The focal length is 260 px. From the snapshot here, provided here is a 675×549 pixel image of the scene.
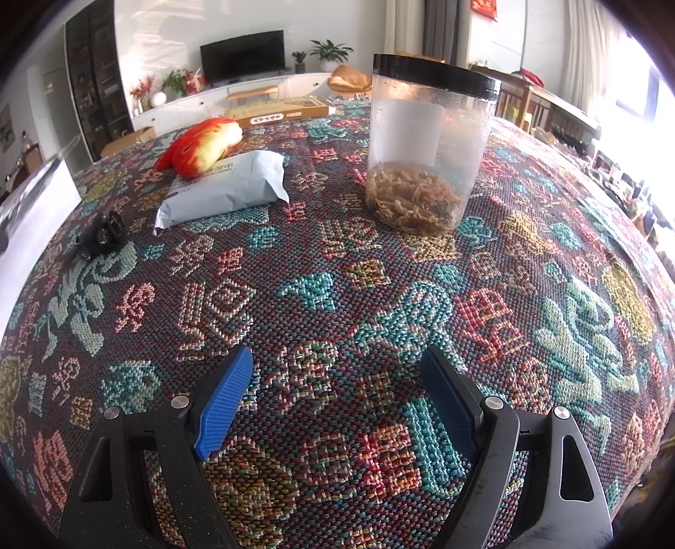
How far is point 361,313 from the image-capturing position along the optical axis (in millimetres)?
134

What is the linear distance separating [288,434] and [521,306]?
0.149 m

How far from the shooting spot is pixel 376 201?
0.182 metres

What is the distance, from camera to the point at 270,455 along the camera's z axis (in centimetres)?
8.9

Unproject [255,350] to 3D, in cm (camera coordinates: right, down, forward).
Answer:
(-3.9, 3.5, 12.1)

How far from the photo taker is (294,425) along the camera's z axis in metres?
0.098

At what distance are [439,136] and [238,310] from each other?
151mm

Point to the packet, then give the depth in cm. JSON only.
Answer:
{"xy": [228, 186], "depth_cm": 18.4}

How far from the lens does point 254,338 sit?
0.411 feet

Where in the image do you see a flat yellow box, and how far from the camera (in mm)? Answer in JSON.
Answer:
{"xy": [279, 112], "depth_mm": 353}

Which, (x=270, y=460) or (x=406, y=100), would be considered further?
(x=406, y=100)

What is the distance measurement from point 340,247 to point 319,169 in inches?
4.50

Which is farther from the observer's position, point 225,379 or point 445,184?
point 445,184

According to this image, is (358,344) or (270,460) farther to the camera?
(358,344)

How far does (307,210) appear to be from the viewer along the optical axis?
7.64 inches

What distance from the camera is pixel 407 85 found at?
0.358ft

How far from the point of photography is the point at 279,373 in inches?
4.48

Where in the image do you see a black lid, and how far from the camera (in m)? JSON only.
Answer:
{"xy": [436, 76], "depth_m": 0.096}

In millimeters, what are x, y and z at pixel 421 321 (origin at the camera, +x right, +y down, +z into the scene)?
(45, 22, 130)

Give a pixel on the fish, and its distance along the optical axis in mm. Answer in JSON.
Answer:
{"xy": [203, 146], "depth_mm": 189}

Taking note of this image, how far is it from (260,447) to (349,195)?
189 millimetres
